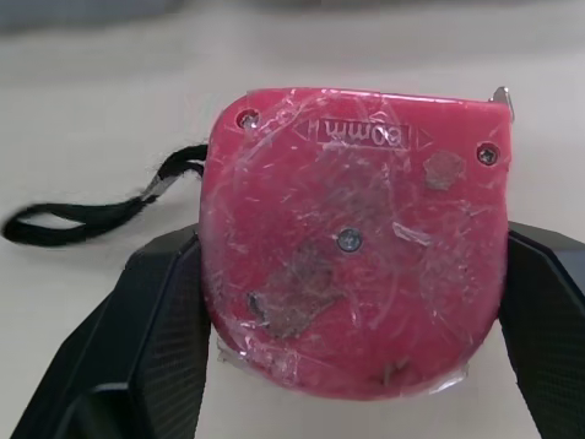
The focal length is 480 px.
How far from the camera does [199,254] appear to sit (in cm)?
9.0

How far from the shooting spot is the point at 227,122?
0.299 feet

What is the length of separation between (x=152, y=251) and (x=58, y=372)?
28mm

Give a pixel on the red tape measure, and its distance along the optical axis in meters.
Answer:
[352, 253], 0.084 meters

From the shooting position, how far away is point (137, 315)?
6.9cm

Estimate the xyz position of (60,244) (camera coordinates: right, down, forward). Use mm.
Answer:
(-60, 6, 126)

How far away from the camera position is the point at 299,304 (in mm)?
83

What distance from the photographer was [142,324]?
67mm

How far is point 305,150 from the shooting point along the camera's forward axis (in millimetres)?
88

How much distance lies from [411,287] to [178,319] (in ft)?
0.13

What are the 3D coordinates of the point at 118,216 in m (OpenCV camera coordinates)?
(-0.045, -0.001, 0.126)

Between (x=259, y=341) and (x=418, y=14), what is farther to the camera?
(x=418, y=14)

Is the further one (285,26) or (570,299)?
(285,26)

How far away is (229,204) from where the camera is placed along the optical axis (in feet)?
0.28

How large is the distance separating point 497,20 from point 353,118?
0.253ft

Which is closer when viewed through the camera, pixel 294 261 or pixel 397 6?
pixel 294 261

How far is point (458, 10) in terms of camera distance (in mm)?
135

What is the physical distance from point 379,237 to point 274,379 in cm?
3.0
